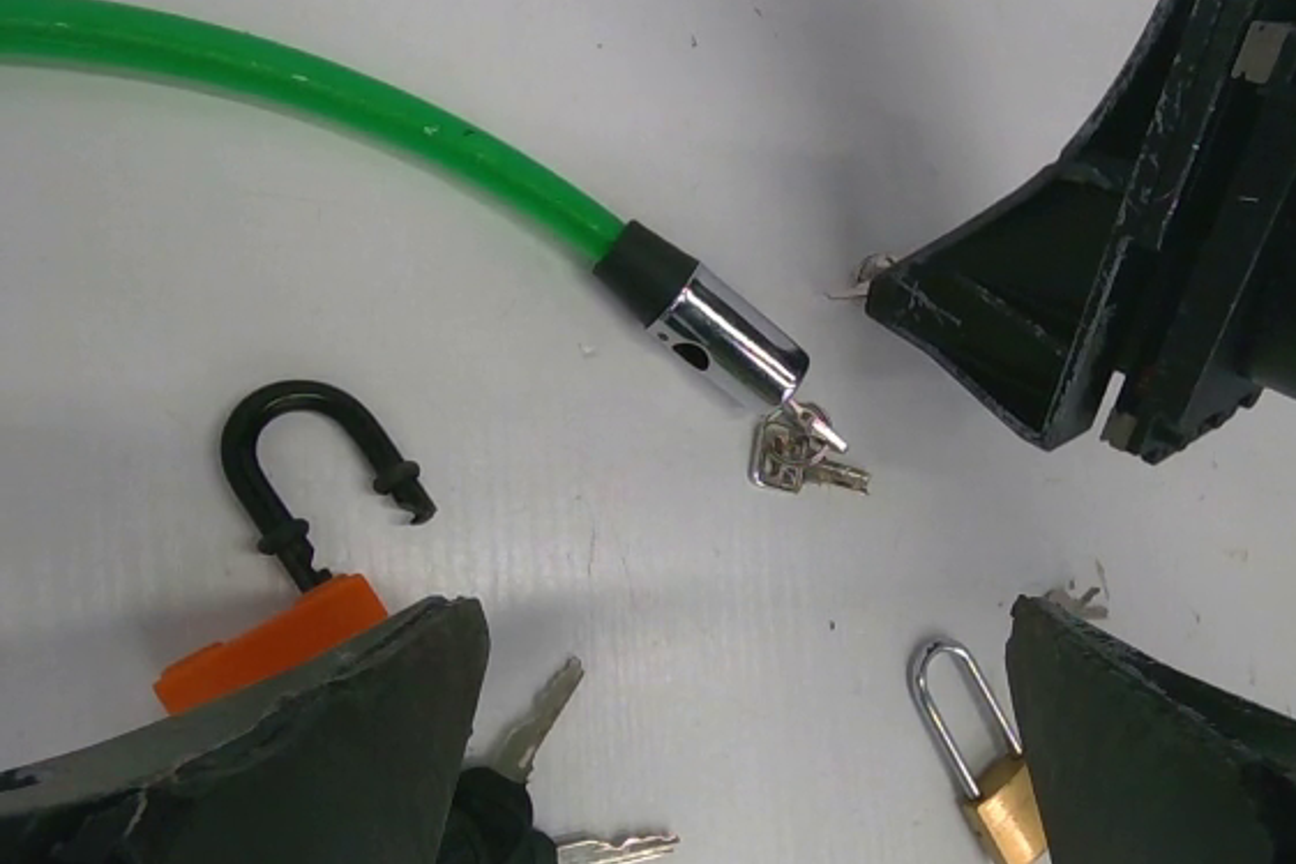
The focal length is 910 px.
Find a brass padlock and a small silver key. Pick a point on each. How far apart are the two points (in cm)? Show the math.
Brass padlock: pixel (1001, 809), depth: about 27.1 cm
Small silver key: pixel (582, 855), depth: about 21.3 cm
Gap in the image plane: about 11.7 cm
Depth gap = 27.1 - 21.3 = 5.8 cm
Straight-line distance = sqrt(gap in the image plane^2 + depth gap^2) = sqrt(11.7^2 + 5.8^2) = 13.1 cm
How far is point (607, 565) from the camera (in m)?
0.225
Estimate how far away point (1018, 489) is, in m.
0.301
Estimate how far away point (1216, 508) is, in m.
0.358
